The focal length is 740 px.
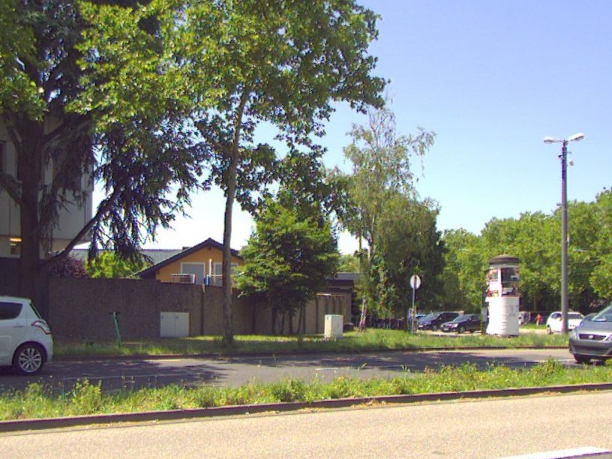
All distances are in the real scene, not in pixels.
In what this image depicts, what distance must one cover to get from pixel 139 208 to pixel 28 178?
396 centimetres

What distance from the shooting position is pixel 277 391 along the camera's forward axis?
1021 centimetres

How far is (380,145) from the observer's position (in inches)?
1767

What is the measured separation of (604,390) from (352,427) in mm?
6488

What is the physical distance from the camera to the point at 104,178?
24690 mm

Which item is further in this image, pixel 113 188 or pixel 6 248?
pixel 6 248

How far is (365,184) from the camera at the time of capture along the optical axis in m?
44.8

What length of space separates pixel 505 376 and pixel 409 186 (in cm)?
2962

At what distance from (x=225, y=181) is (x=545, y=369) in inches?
382

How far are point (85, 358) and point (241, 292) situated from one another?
814 inches

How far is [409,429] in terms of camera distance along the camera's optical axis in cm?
847

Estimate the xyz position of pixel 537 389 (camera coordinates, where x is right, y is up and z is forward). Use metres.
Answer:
(3.76, -2.57, 12.85)

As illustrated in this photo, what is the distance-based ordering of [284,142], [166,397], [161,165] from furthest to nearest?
1. [284,142]
2. [161,165]
3. [166,397]

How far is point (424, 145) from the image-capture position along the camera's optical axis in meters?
44.3

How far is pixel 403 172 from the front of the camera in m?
46.2

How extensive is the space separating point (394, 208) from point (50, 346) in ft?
101

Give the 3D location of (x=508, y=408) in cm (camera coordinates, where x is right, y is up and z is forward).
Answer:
(272, -238, 1054)

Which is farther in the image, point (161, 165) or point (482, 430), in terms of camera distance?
point (161, 165)

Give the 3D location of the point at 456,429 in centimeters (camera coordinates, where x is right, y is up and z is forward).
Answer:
(171, -223, 879)

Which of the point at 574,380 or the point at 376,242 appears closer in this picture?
the point at 574,380

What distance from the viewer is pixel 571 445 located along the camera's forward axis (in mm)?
7915

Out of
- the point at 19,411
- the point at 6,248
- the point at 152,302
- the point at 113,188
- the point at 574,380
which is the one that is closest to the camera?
the point at 19,411

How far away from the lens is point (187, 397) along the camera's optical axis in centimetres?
955
